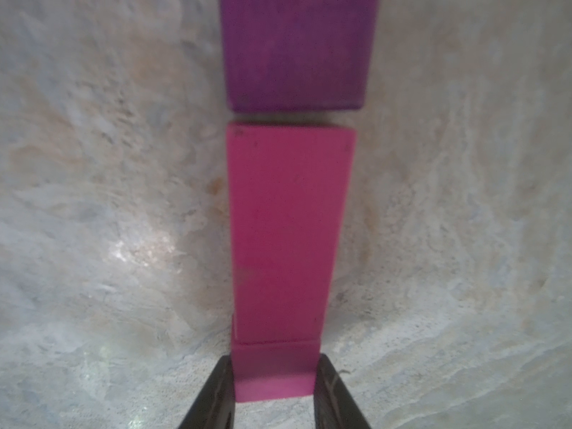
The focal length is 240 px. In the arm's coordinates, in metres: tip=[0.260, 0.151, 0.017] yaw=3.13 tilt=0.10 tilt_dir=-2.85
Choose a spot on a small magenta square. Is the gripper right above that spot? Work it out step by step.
Small magenta square: pixel (273, 375)
Where the gripper would land: (275, 362)
Offset right in the image ≈ -0.001 m
Offset up in the image ≈ 0.004 m
Image right, in the arm's axes = (cos(yaw), sin(yaw)) = (cos(3.13), sin(3.13)) = (-1.000, 0.012)
Image up, in the arm's axes = (-sin(yaw), cos(yaw)) = (-0.012, -1.000)
Move = offset right · image right + offset up · image up = -0.001 · (-1.000, 0.012) + 0.004 · (-0.012, -1.000) = (0.001, -0.004) m
New position = tip + move = (0.260, 0.151) + (0.001, -0.004) = (0.261, 0.147) m
Distance to move = √(0.001² + (-0.004)²) = 0.004 m
Lined up (within 0.02 m)? 0.004 < 0.02, so yes
